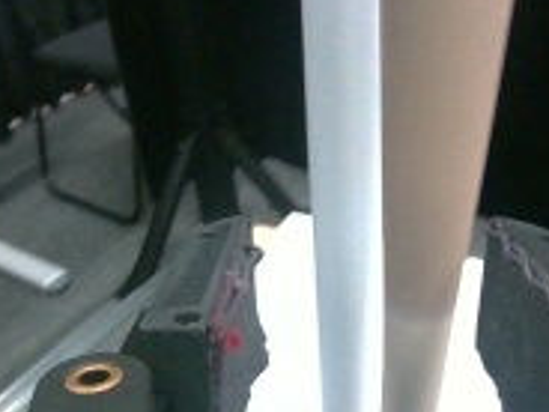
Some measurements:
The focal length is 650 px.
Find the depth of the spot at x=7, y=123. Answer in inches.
The estimated depth of the spot at x=7, y=123 from the camera is 89.4 inches.
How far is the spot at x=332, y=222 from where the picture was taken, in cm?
The estimated depth of the spot at x=332, y=222 from the camera is 16.0 centimeters.
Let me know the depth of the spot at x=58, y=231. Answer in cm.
The spot at x=58, y=231 appears at a camera distance of 178.6 centimeters.
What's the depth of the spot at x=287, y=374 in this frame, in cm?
The estimated depth of the spot at x=287, y=374 from the camera is 50.6 centimeters.
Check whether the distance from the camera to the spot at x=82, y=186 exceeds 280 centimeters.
no
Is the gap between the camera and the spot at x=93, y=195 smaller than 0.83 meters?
no
